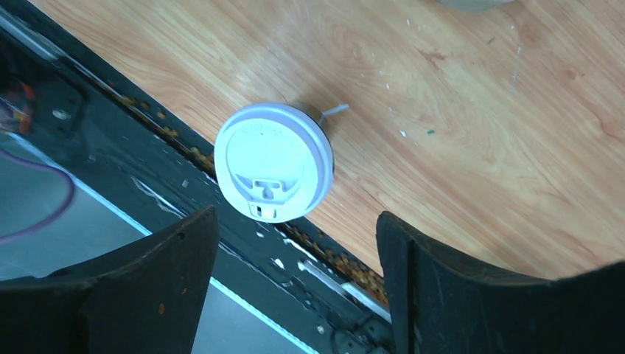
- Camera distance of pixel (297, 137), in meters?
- 0.209 meters
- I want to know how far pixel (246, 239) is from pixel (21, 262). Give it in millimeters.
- 361 millimeters
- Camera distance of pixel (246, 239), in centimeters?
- 37.9 centimeters
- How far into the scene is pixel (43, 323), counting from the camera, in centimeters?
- 5.5 centimeters
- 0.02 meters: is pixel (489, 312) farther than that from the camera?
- yep
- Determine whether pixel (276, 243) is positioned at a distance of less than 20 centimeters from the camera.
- nope
